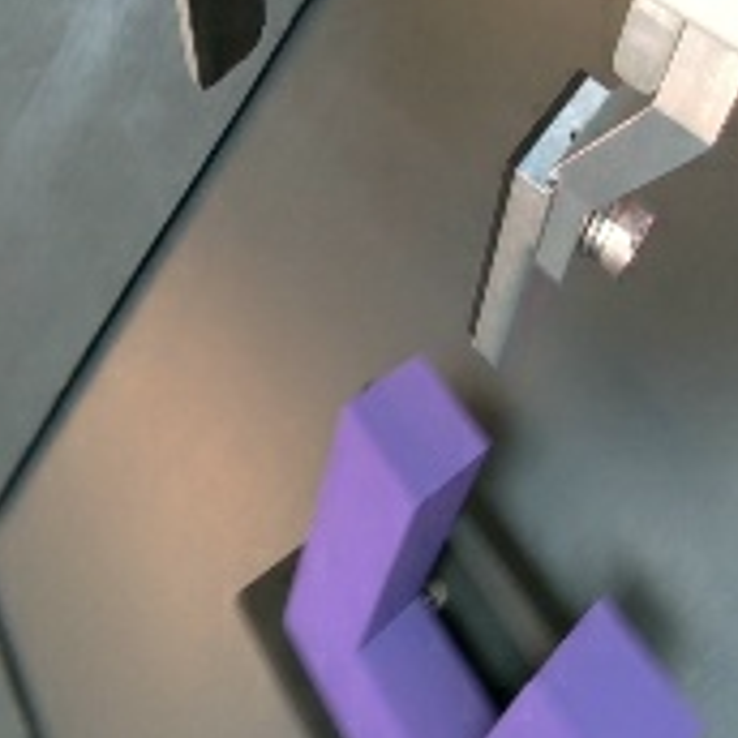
Camera-to-spot at 594,465 range?
25.0 centimeters
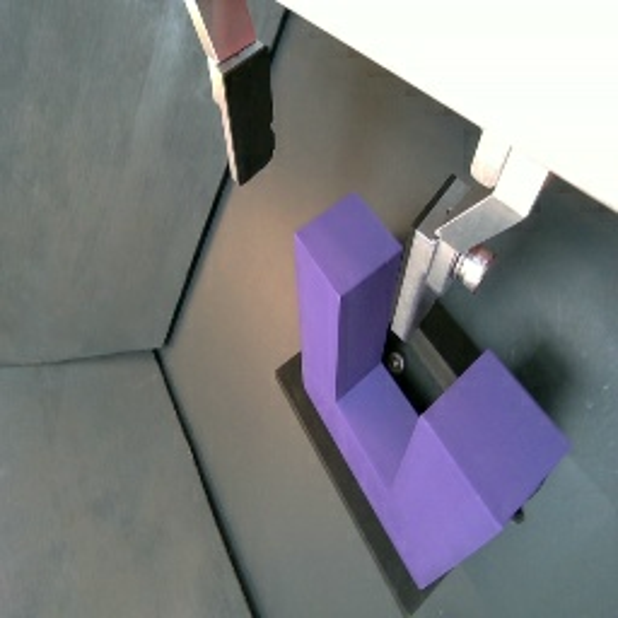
Camera-to-spot at 179,199 range?
32.9 centimeters
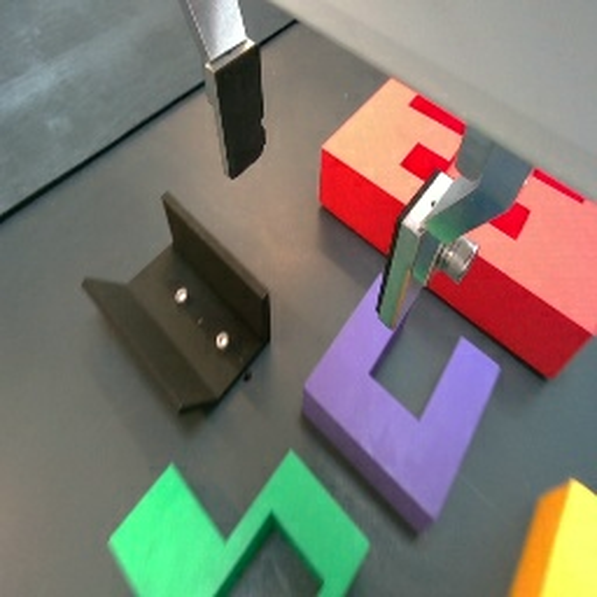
Camera-to-spot at 364,124 range?
34.2 centimeters
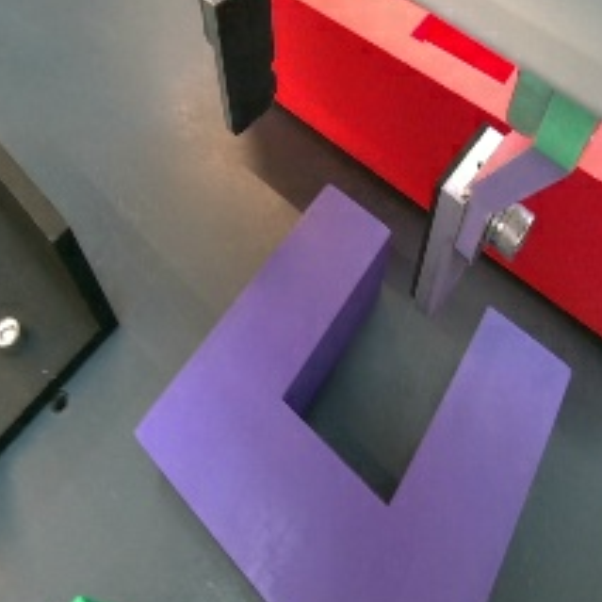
Camera-to-spot at 227,224 range?
20.6 centimeters
